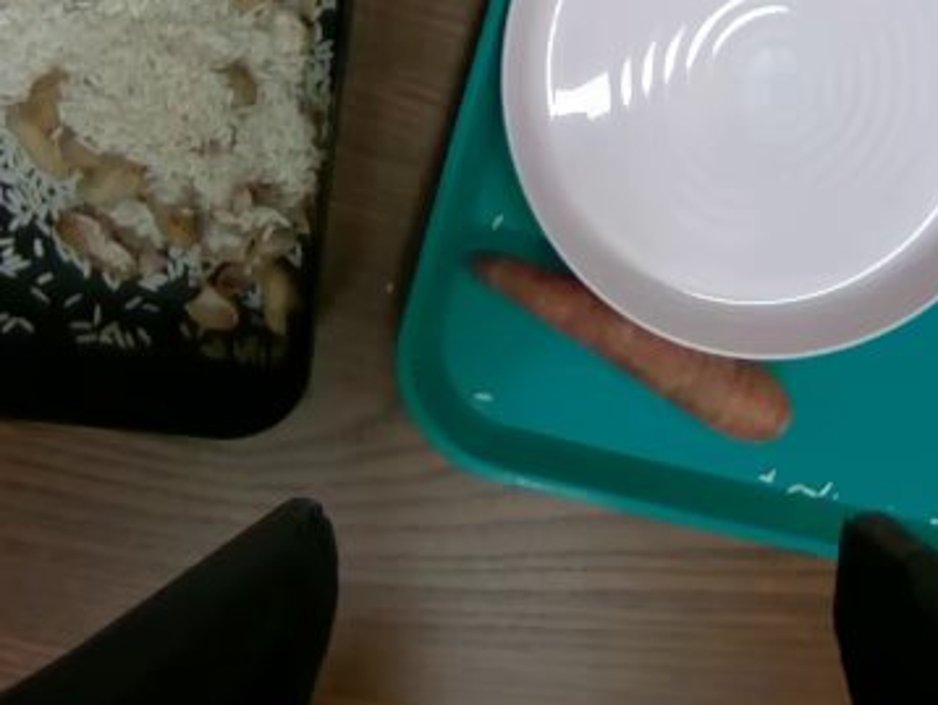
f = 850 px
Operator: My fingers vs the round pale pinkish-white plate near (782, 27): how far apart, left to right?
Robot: About 6.5 centimeters to the right.
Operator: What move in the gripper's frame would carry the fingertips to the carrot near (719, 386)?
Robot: Move the gripper 4.5 centimeters to the right, 9.8 centimeters down and 16.7 centimeters forward.
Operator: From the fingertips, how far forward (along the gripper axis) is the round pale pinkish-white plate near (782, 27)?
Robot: 21.7 centimeters.
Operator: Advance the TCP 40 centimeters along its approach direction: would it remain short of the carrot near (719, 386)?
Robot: Nope
